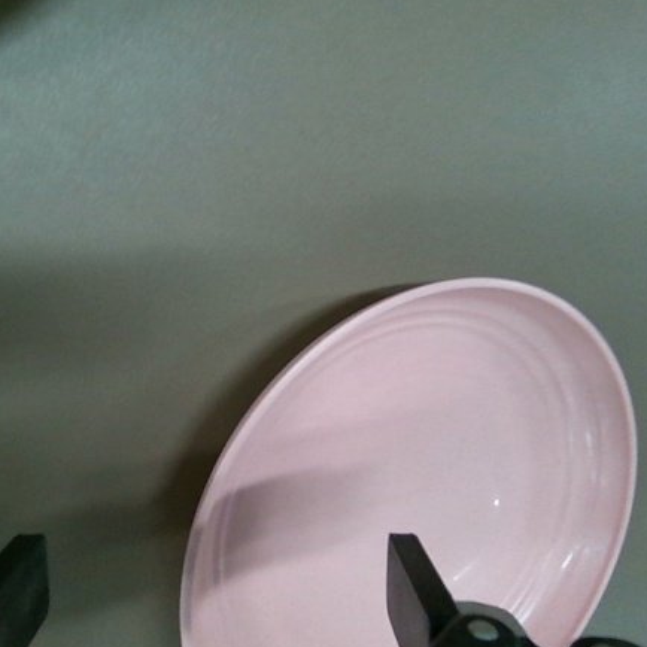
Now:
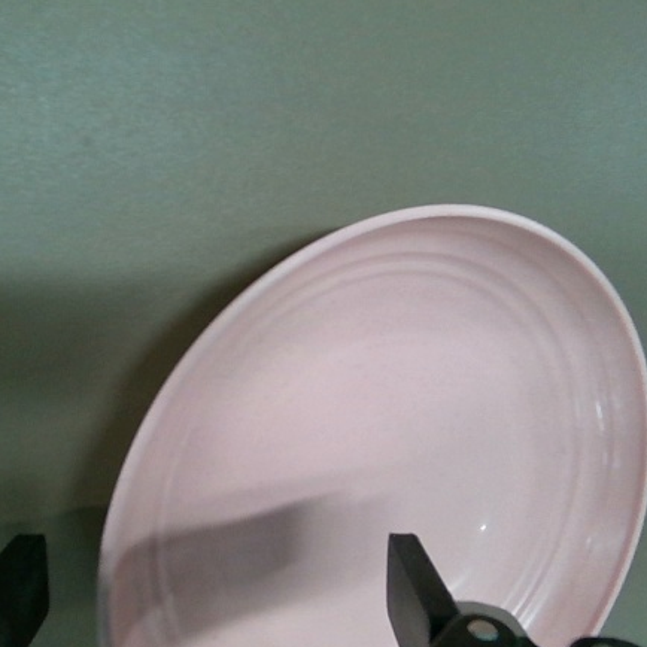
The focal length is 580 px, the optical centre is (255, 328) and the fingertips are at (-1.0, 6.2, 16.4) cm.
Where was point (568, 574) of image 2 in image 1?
[562, 573]
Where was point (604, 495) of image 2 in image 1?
[593, 507]
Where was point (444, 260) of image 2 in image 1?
[453, 313]
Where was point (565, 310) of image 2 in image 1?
[560, 354]
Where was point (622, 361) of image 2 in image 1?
[610, 398]
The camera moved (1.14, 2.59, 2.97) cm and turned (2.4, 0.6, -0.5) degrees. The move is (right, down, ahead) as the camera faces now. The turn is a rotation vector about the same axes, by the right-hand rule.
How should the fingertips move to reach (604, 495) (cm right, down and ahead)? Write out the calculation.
In image 1: (593, 507)
Lens distortion: small
With the camera's turn undone = (593, 507) rotated by (-2.4, -0.6, 0.5) degrees = (588, 536)
Disparity in y = 536 − 495 = 41 px
Pixels from centre = 536 − 328 = 208 px
Depth = (focal length × move down − pixels from centre × move ahead) ÷ disparity = (580 × 2.59 − 208 × 2.97) ÷ 41 = (1502.2 − 617.76) ÷ 41 = 884.44 ÷ 41 = 21.6 cm
Right of the camera ≈ 13.2 cm
Down from the camera ≈ 6.3 cm
From the fingertips = (right, down, depth) − fingertips = (13.2, 6.3, 21.6) − (-1.0, 6.2, 16.4) = (14.2, 0.1, 5.2) cm
Would the fingertips close on that exact spot? no
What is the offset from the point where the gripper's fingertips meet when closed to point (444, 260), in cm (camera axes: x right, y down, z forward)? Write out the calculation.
In image 1: (453, 313)
Lens distortion: small
With the camera's turn undone = (453, 313) rotated by (-2.4, -0.6, 0.5) degrees = (446, 339)
Disparity in y = 339 − 260 = 79 px
Pixels from centre = 339 − 328 = 11 px
Depth = (focal length × move down − pixels from centre × move ahead) ÷ disparity = (580 × 2.59 − 11 × 2.97) ÷ 79 = (1502.2 − 32.67) ÷ 79 = 1469.53 ÷ 79 = 18.6 cm
Right of the camera = (x − centre x) × depth ÷ focal length = (444 − 255) × 18.6 ÷ 580 = 6.1 cm
Down from the camera = (y − centre y) × depth ÷ focal length = (260 − 328) × 18.6 ÷ 580 = -2.2 cm
From the fingertips = (right, down, depth) − fingertips = (6.1, -2.2, 18.6) − (-1.0, 6.2, 16.4) = (7.1, -8.4, 2.2) cm
Would the fingertips close on that exact spot? no
